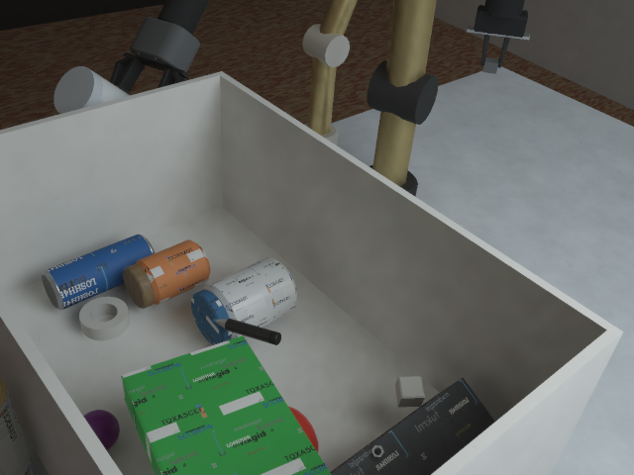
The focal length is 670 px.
Find the depth of the spot at (467, 216). (in cm) -> About 106.4 cm
Guess how far the cube at (409, 391) is from the lens. (in cm) -> About 68.3 cm
Depth of the jar at (166, 274) from the viewer? (in cm) -> About 82.4 cm
How far does the can at (93, 271) lie from the point of view of this shot? (in cm) -> About 82.6 cm
how much deeper in the frame is the spot at (556, 280) than the spot at (420, 385)
(in cm) -> About 26.7 cm
From where the camera stands, is the spot at (440, 294) or the spot at (123, 94) closer? -> The spot at (440, 294)
